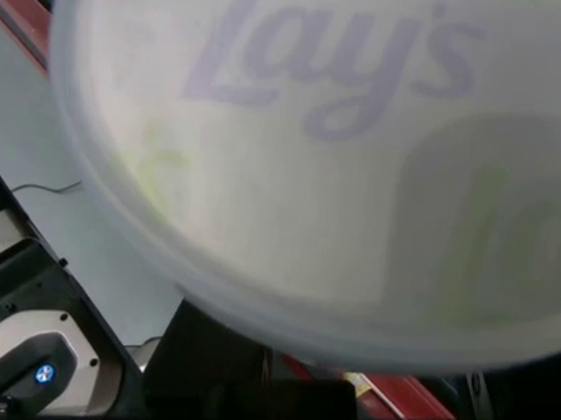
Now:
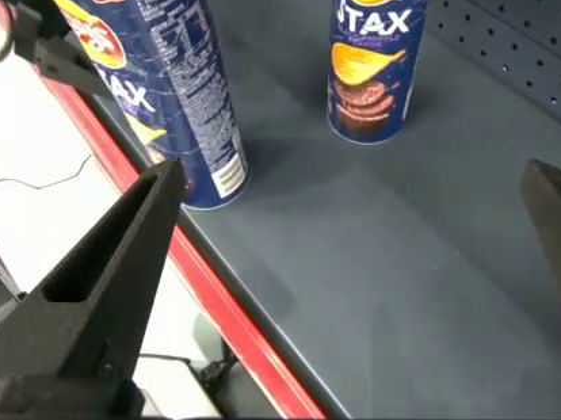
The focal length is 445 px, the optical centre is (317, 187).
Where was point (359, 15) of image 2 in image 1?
out of view
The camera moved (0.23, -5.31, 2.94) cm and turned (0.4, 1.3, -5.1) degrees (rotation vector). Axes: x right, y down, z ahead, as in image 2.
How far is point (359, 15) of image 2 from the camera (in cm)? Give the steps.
Match in image 1: out of view, so can't triangulate
Depth ≈ 24.3 cm
